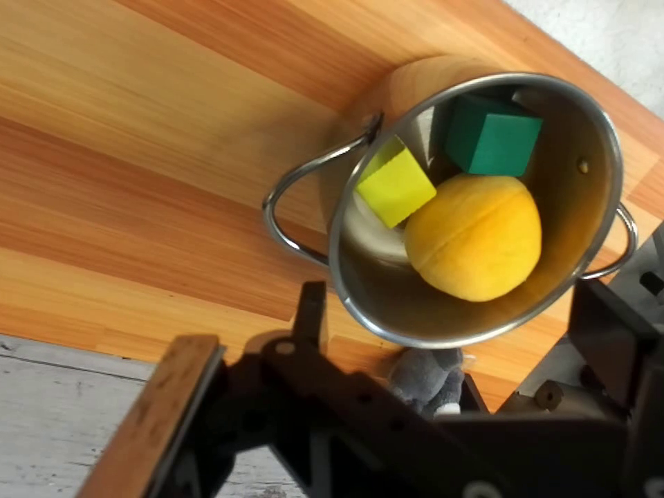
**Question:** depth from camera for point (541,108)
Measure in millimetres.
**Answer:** The camera is 224 millimetres from point (541,108).

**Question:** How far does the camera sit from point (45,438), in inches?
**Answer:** It's 9.4 inches away.

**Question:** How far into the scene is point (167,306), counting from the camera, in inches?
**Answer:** Approximately 11.1 inches.

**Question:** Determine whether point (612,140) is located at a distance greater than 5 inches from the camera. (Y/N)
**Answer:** Y

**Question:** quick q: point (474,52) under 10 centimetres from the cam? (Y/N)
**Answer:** N

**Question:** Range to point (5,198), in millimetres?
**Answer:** Roughly 236 millimetres.

